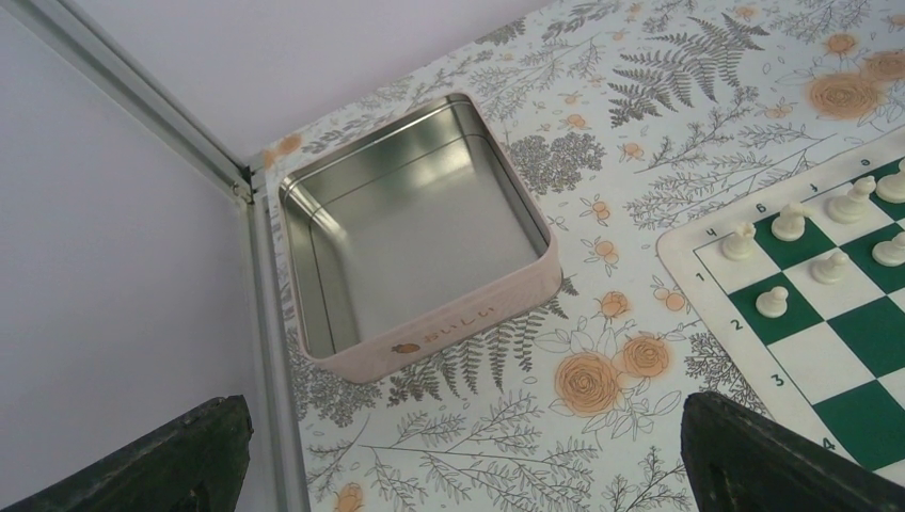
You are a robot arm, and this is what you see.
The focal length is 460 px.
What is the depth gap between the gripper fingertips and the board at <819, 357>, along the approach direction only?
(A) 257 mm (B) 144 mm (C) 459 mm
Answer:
B
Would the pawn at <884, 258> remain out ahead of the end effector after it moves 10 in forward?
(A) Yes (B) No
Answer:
B
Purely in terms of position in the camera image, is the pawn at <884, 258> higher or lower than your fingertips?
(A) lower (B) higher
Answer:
B
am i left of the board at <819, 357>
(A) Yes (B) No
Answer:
A
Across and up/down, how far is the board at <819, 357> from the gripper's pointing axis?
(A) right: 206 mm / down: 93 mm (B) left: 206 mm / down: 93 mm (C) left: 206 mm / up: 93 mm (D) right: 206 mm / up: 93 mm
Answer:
A
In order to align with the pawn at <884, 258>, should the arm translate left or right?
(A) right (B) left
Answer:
A
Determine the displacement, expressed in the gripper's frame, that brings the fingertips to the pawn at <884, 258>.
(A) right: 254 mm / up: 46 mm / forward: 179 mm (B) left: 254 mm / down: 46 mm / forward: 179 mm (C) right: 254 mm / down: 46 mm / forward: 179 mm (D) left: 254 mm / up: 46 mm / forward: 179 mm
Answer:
C
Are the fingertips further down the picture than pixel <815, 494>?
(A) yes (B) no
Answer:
B
